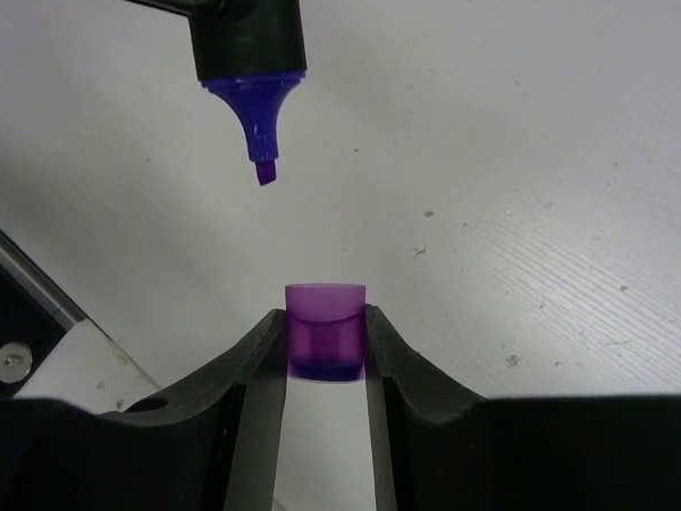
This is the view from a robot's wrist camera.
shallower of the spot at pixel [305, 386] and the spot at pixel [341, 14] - the spot at pixel [305, 386]
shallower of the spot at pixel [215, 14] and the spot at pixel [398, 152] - the spot at pixel [215, 14]
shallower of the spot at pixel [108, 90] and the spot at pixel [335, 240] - the spot at pixel [335, 240]
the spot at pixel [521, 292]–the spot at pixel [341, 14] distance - 9.9 in
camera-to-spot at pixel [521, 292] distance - 11.2 in
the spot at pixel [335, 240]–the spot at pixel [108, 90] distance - 9.2 in
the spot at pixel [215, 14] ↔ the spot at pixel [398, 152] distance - 9.1 in
